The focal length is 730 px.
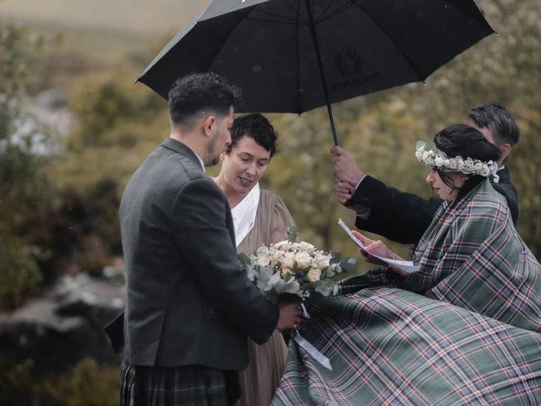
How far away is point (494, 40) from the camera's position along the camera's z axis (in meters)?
7.04

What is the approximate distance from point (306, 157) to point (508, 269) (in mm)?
5050

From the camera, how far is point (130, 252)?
279 cm

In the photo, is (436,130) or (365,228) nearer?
(365,228)

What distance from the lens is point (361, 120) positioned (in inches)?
318

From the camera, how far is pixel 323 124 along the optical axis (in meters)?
8.08

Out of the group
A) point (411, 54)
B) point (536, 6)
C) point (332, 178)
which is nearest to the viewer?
point (411, 54)

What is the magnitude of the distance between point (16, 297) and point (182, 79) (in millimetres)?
5184

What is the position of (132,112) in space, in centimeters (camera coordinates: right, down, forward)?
(-177, -117, 941)

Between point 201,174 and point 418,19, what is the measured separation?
1754 millimetres

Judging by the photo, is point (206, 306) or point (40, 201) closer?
point (206, 306)

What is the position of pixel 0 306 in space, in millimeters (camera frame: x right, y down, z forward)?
(-2704, 1031, 7309)

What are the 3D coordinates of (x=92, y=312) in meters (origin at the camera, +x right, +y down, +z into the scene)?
(-1.89, 1.16, 7.77)

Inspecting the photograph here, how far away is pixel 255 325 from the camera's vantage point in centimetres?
284

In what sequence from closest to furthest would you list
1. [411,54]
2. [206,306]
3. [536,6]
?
[206,306], [411,54], [536,6]

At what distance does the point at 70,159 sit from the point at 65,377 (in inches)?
105

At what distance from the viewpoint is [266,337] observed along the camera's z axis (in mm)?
2897

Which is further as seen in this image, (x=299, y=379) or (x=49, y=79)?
(x=49, y=79)

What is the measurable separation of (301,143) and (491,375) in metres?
5.52

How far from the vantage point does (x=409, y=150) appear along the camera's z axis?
784cm

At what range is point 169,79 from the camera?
139 inches

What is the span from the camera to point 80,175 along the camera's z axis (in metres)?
8.48

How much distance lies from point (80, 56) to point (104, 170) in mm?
1707
